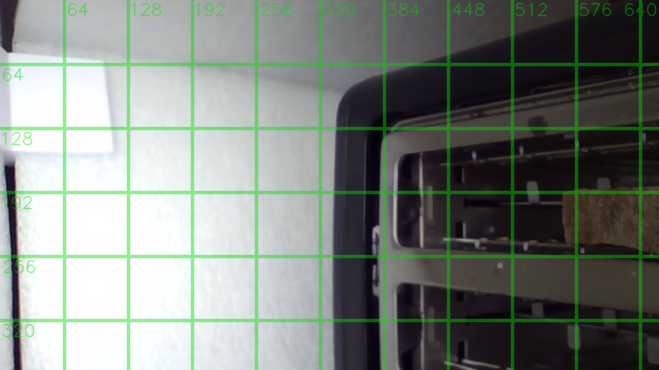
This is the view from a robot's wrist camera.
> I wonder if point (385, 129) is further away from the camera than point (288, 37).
no
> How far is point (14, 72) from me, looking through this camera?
That's 38.5 centimetres.
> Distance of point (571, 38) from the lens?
About 25.4 centimetres.
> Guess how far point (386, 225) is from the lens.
Somewhere near 33.2 centimetres.
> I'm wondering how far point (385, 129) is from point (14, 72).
Estimated: 22.8 centimetres.
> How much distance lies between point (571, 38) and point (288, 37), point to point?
24.5 centimetres or so.
